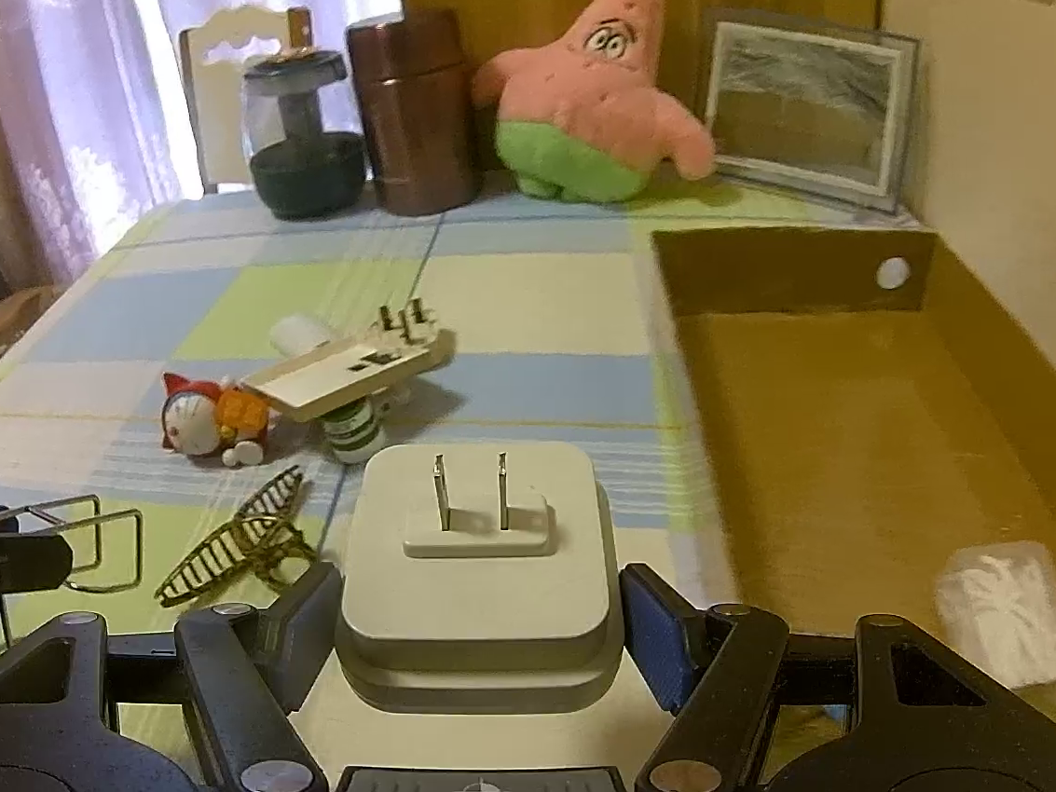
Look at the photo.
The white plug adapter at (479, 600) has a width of 5.1 cm.
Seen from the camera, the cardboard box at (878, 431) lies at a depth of 35.2 cm.
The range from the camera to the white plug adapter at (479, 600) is 12.2 cm.
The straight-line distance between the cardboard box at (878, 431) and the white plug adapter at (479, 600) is 32.5 cm.
